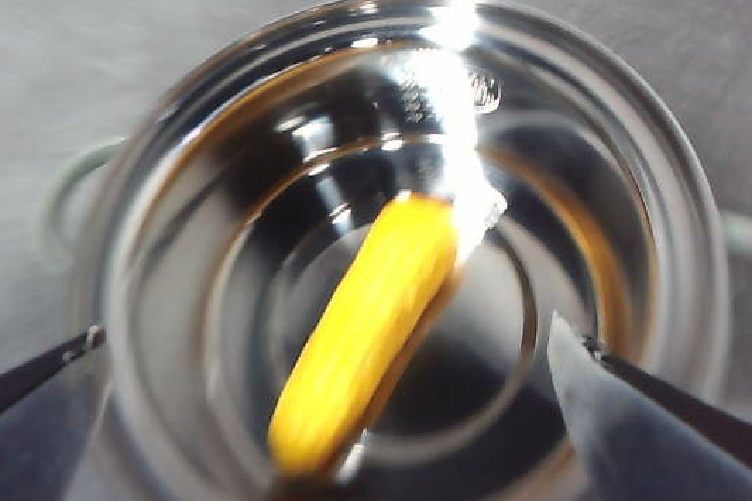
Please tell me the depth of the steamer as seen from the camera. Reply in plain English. The distance from the camera to the steamer is 292mm.
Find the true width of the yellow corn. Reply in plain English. A grasp on the yellow corn requires a jaw opening of about 35mm.
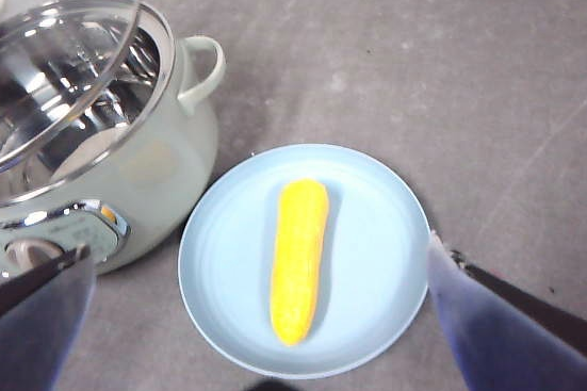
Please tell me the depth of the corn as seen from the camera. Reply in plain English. The distance from the camera to the corn is 362mm.
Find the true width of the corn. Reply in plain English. A grasp on the corn requires a jaw opening of about 37mm.
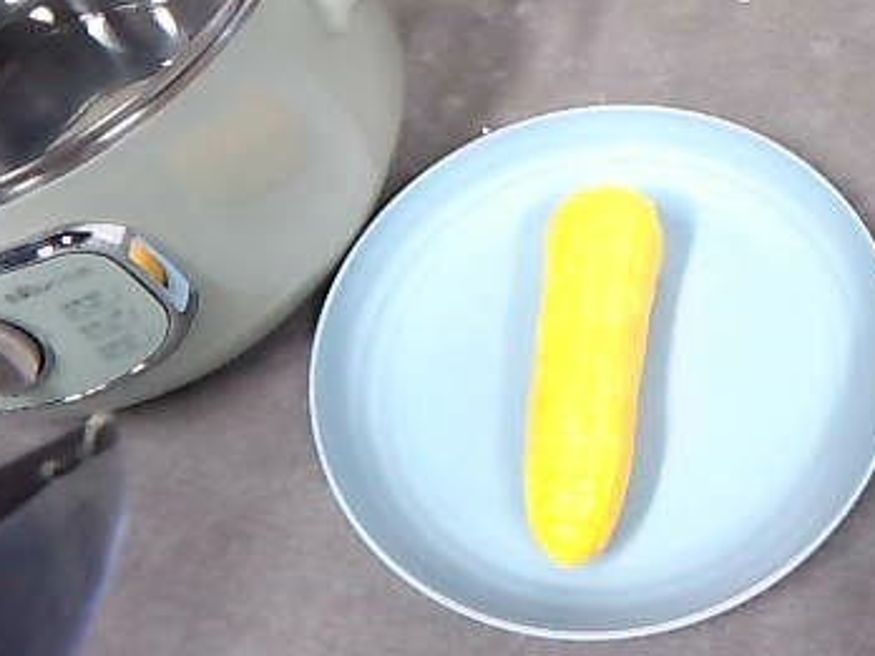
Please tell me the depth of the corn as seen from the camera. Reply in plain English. The distance from the camera to the corn is 366mm.
